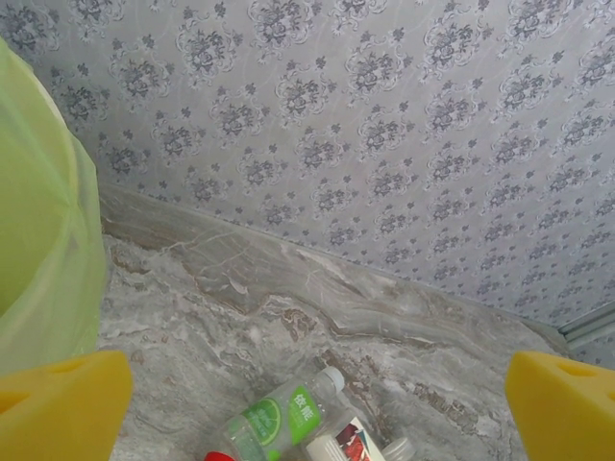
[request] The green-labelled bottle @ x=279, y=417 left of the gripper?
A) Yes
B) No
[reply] A)
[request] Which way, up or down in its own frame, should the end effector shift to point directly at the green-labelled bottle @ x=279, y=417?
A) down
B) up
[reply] A)
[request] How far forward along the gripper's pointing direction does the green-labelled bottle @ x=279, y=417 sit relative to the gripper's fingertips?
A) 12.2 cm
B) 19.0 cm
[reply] B)
